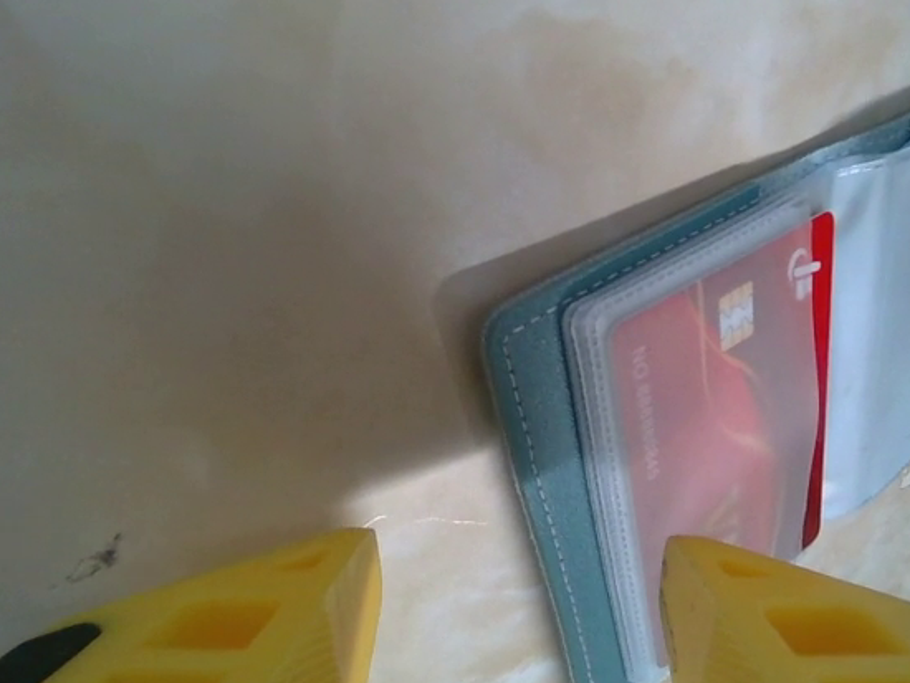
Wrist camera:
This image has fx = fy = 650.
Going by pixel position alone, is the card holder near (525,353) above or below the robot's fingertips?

above

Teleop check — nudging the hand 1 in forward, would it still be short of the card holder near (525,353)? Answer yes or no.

no

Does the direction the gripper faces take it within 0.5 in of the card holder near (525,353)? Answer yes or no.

no

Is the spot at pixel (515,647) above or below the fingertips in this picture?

below

